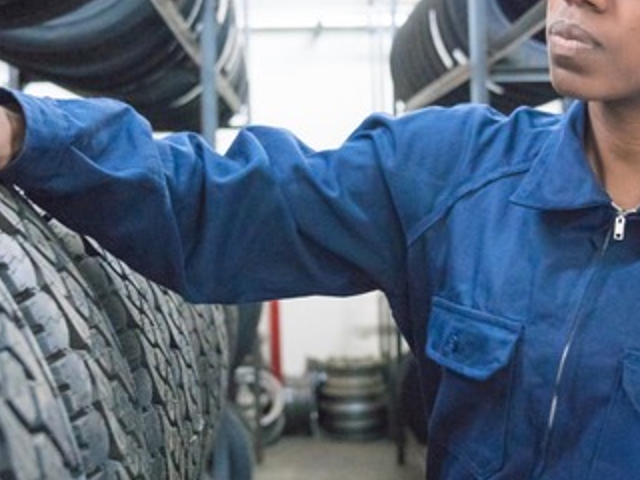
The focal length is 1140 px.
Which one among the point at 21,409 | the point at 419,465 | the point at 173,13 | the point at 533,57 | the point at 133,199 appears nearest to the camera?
the point at 21,409

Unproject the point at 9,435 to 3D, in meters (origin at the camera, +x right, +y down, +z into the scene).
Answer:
(-0.18, 0.11, 0.68)

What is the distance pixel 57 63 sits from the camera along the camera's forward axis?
2.97 metres

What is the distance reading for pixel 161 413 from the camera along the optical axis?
1187 millimetres

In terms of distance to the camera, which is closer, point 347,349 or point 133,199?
point 133,199

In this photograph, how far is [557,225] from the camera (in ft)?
3.84

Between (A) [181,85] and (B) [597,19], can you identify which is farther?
(A) [181,85]

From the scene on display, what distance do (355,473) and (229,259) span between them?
14.6 ft

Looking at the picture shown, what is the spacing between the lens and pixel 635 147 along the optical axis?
3.94 ft

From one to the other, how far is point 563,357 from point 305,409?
520 centimetres

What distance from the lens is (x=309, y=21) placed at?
710cm

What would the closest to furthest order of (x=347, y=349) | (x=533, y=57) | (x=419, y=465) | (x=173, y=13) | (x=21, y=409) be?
(x=21, y=409)
(x=173, y=13)
(x=533, y=57)
(x=419, y=465)
(x=347, y=349)

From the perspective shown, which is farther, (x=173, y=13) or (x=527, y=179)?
(x=173, y=13)

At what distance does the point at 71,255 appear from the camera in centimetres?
109

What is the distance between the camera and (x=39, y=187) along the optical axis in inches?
40.7

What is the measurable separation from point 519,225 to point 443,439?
24cm

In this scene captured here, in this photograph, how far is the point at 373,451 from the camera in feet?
19.4

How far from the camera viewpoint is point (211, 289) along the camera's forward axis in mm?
1169

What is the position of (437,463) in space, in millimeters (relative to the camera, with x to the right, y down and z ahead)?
(129, 244, 1260)

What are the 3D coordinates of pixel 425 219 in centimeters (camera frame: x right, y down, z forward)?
(11, -2, 122)

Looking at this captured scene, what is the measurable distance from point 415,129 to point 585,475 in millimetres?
412

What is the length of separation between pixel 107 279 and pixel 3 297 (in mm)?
365

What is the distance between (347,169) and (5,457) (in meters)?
0.61
